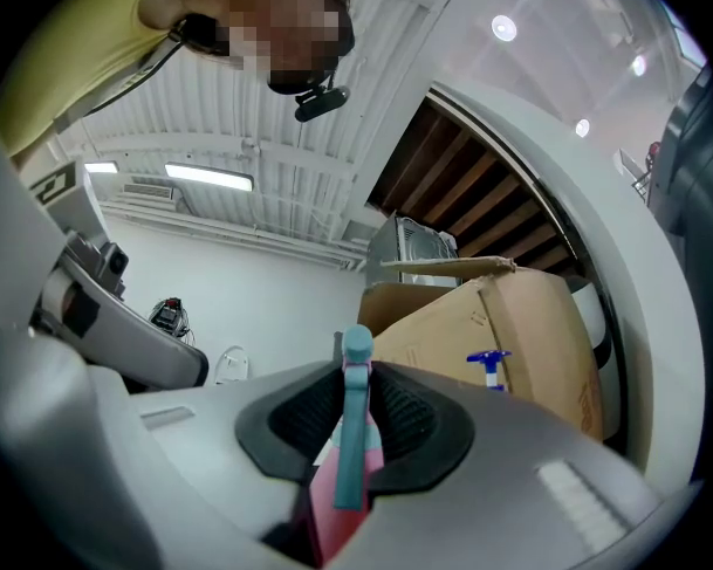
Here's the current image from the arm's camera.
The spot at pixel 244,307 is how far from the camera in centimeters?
I'd estimate 225 cm.

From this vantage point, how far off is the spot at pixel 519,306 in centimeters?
About 16 cm from the camera.

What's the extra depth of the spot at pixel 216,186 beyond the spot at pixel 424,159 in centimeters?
Something like 53 cm.

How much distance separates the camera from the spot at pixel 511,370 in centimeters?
Close to 13 cm.

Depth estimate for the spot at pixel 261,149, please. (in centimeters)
Somewhere near 135 cm.

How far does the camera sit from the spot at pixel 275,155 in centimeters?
That's 141 cm.

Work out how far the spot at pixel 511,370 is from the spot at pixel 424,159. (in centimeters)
Around 178 cm, point to point.

